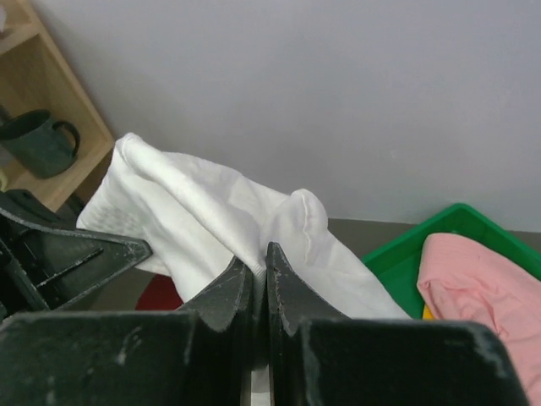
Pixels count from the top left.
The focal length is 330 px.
Give me the range from the camera to point (287,233). Tell me briefly.
=> Point (287,233) sits 16.3 centimetres from the camera.
Can you tell how far point (97,136) is from the camera? Tell me briefly.
=> From the viewpoint of this photo, point (97,136) is 62.5 centimetres away.
Is point (316,19) nearer to the camera than point (452,133), or the other way round? Tell me briefly.
=> Between point (452,133) and point (316,19), the one closer to the camera is point (316,19).
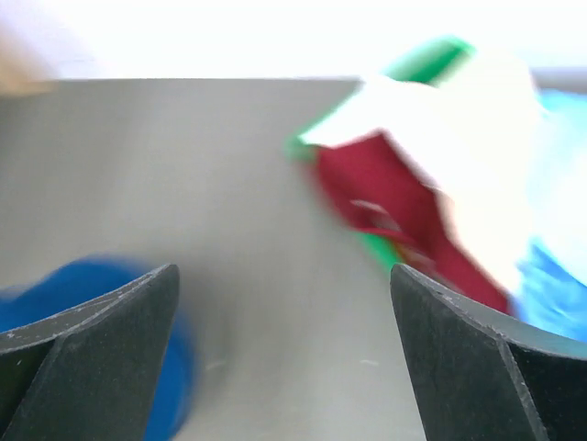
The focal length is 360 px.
Give me the range from the camera to point (398,159). Tell me briefly.
=> Point (398,159) sits 36.2 centimetres from the camera.
Can you tell how far point (371,59) is from the camera? Tell me briefly.
=> From the viewpoint of this photo, point (371,59) is 48.5 centimetres away.
Is point (251,332) nearer to the camera than point (462,123), or the other way round? Tell me briefly.
=> Between point (462,123) and point (251,332), the one closer to the camera is point (462,123).
